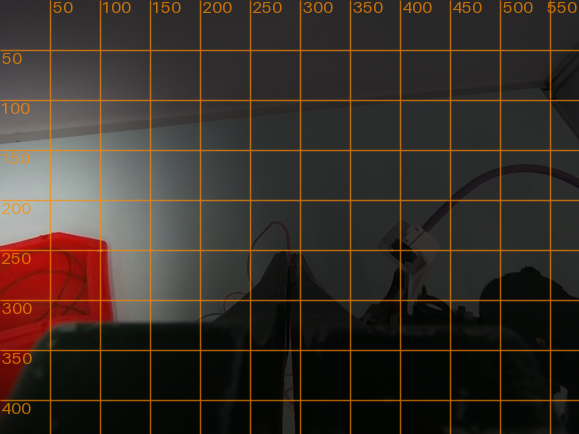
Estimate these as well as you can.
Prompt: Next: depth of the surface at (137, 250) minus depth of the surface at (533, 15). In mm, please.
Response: That's about -121 millimetres.

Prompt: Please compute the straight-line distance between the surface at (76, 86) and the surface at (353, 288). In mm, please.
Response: Best guess: 547 millimetres.

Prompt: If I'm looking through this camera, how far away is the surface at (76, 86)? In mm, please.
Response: Its depth is about 568 millimetres.

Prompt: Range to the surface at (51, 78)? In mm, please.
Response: 546 millimetres.

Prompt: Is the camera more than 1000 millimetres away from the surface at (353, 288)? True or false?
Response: false

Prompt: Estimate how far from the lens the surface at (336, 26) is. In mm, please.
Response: I'd estimate 576 millimetres.

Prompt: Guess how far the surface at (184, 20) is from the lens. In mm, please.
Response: Roughly 513 millimetres from the viewpoint.

